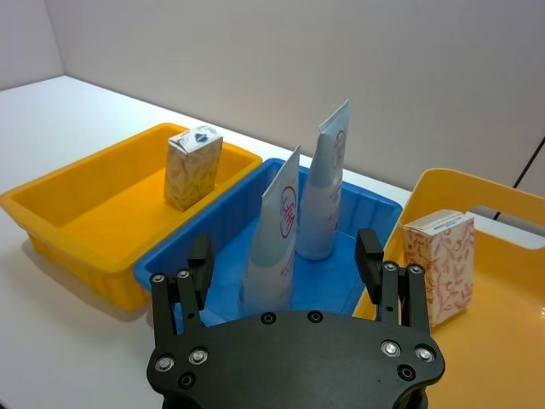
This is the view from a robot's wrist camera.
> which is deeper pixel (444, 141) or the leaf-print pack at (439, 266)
Looks like pixel (444, 141).
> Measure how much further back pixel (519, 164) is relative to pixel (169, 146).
About 7.2 centimeters further away.
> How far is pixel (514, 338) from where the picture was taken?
About 31.5 centimeters from the camera.
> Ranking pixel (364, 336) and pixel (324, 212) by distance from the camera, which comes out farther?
Pixel (324, 212) is further away.
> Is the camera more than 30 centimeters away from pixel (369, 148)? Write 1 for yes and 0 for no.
1
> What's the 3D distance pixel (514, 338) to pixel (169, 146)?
It comes to 39.4 centimeters.
